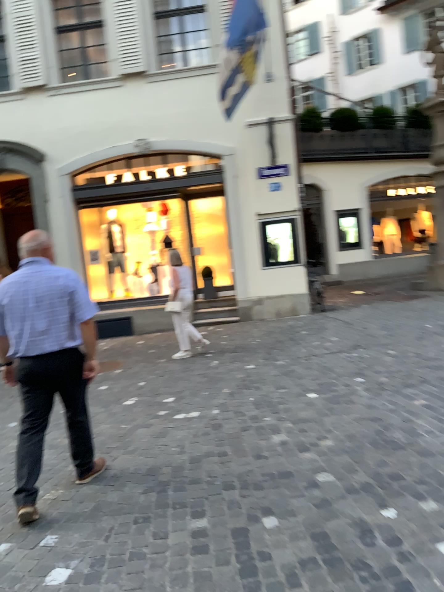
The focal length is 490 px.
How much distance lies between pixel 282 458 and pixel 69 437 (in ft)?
4.57

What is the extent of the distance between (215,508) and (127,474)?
0.84m

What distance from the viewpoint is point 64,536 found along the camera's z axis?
8.56 ft

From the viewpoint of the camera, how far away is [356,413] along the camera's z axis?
12.4ft

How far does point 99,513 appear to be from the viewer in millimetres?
2799

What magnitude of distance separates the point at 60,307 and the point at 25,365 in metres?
0.39

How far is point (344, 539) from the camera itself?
2.26 m

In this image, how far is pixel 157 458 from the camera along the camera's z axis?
348 cm

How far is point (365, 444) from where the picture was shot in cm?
322

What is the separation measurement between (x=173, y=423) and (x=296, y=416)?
1046 mm

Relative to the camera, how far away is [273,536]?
235cm

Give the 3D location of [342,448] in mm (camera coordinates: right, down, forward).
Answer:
(789, 1035, 3201)

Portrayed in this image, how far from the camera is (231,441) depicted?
359 centimetres

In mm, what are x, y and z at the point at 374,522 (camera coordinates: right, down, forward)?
(734, 1114, 2352)

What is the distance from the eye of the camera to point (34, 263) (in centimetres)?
301

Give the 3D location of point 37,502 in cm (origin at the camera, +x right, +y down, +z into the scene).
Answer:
(-113, 130, 302)
